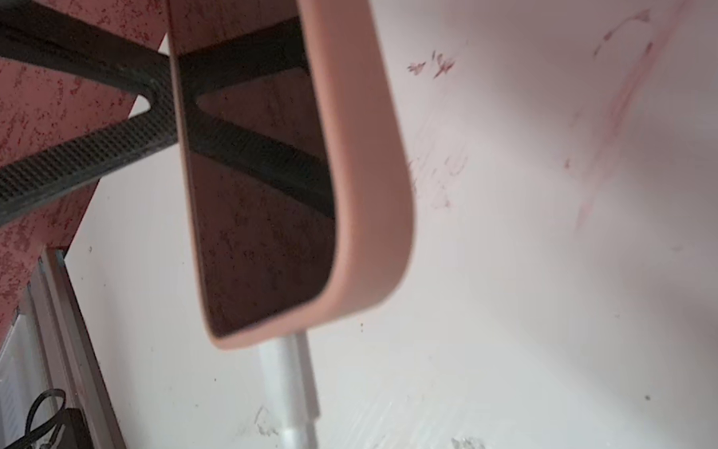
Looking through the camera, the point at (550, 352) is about 19 cm away.
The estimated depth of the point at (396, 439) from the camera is 21 cm.
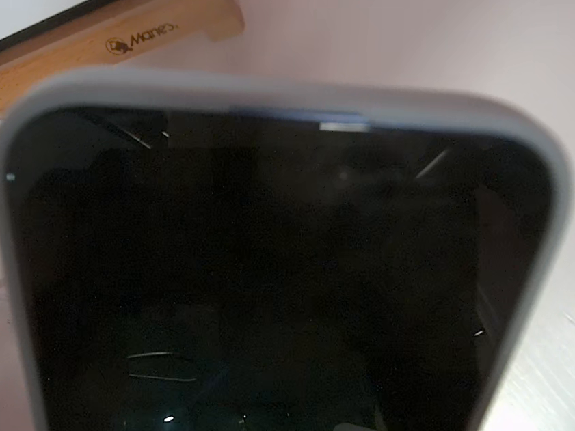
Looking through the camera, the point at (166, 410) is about 8 cm away.
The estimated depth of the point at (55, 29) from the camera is 22 cm.
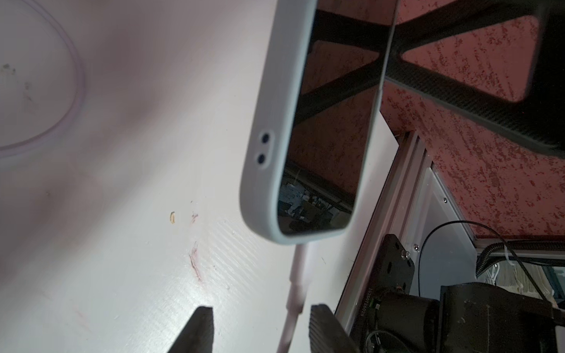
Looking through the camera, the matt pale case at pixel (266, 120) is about 6 cm away.
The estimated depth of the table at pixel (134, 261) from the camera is 17 cm.
